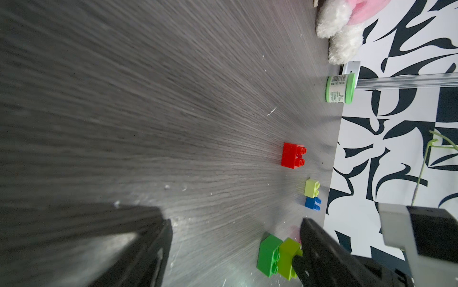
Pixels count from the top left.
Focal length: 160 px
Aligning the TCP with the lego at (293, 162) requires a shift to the right.
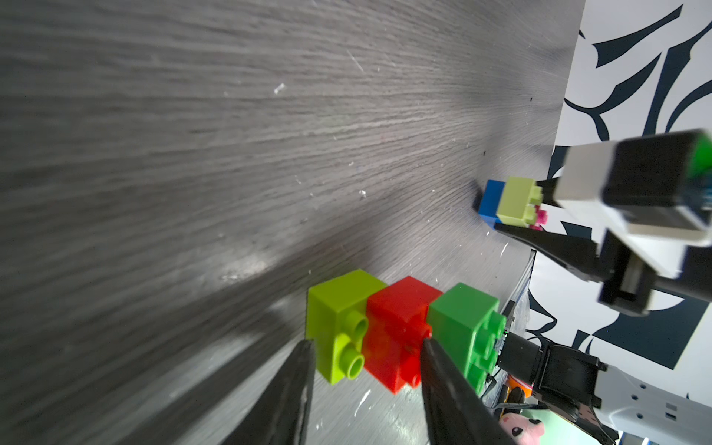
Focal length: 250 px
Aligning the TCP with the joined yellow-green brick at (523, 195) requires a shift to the right.
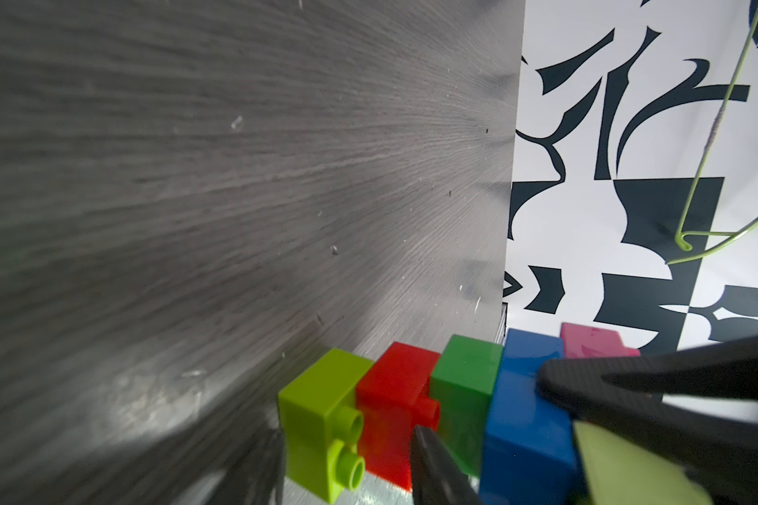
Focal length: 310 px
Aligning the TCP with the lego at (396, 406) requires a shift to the right.
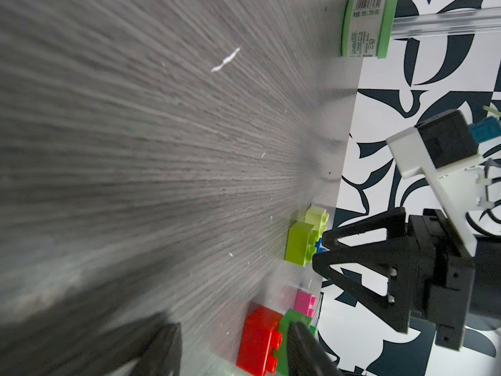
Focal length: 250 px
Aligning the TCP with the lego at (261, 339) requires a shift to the right.
